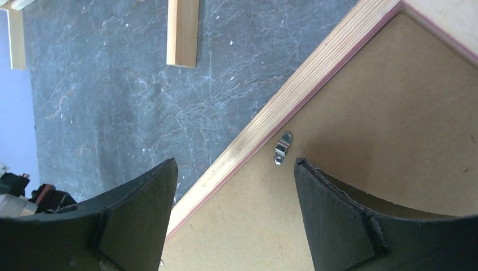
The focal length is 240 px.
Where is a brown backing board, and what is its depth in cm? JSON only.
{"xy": [384, 128], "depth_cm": 13.1}
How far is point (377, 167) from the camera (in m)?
0.134
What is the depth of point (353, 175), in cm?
14.0
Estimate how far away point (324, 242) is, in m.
0.099
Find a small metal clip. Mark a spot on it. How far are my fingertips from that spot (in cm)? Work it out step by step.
Where the fingertips would meet: at (235, 163), depth ≈ 15.0 cm
Small metal clip: at (284, 142), depth ≈ 16.1 cm
Forward = object depth − fingertip depth = 16.1 − 15.0 = 1.1 cm
Right of the fingertips ≈ 3.2 cm
Down from the fingertips ≈ -1.3 cm
Distance = √(forward² + right² + down²) = √(1.1² + 3.2² + (-1.3)²) = 3.6 cm
